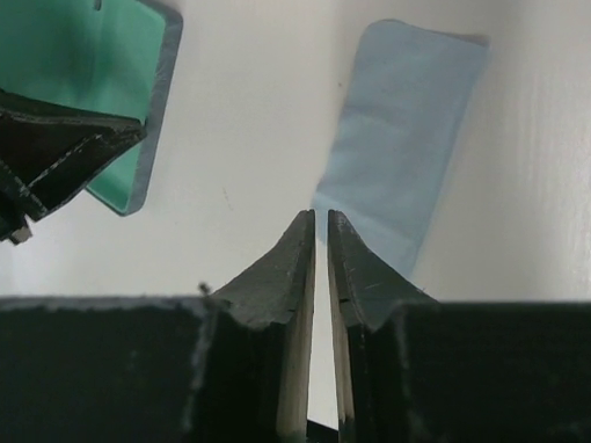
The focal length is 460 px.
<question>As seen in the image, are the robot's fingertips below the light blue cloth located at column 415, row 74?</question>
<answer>yes</answer>
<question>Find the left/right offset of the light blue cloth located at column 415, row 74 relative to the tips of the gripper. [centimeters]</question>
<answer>right: 4.9</answer>
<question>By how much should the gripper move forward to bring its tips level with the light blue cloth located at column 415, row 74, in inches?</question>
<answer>4.2</answer>
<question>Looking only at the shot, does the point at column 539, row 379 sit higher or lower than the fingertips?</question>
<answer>lower</answer>
